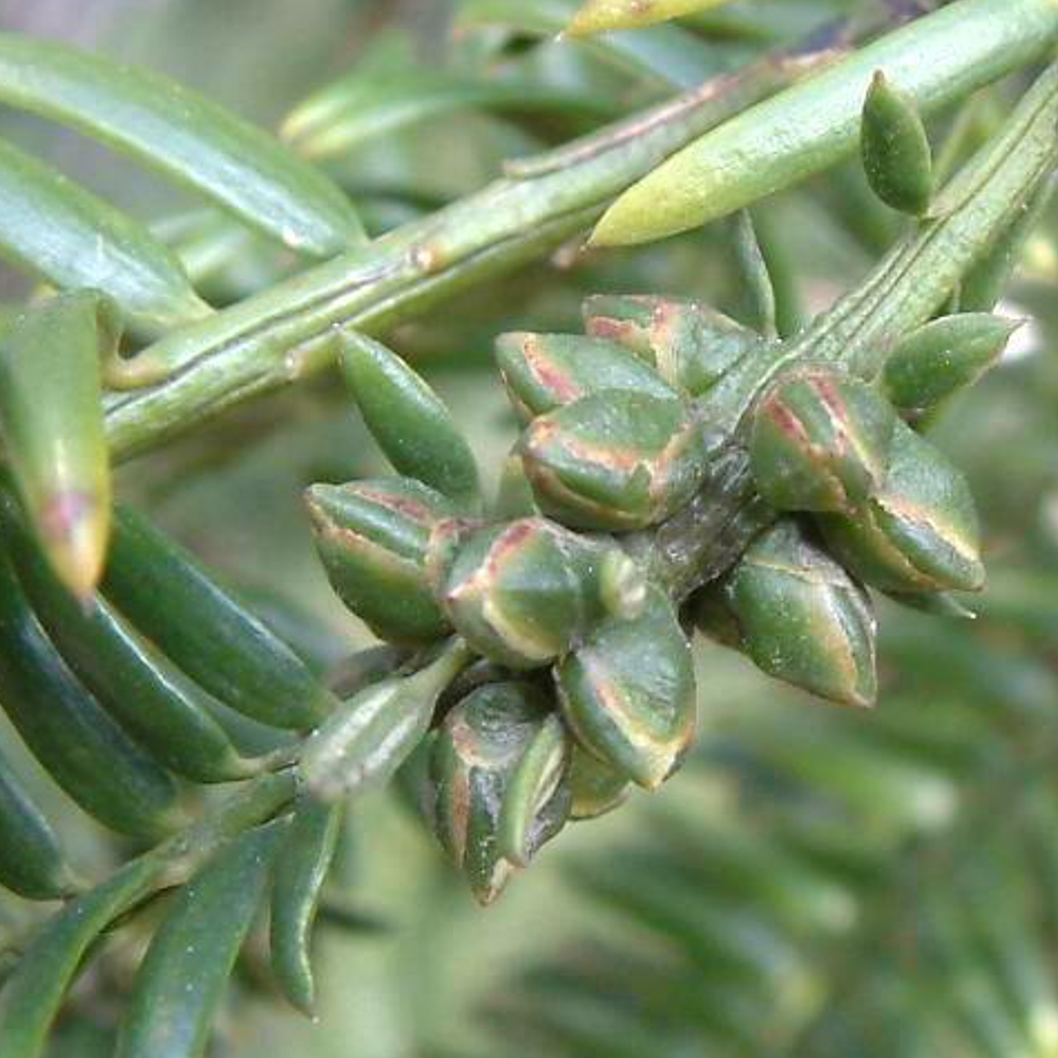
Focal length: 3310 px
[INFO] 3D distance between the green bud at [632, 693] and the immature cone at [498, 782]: 0.6 cm
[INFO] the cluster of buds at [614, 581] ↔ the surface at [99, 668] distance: 2.3 cm
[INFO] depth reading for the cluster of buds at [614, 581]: 10.8 cm
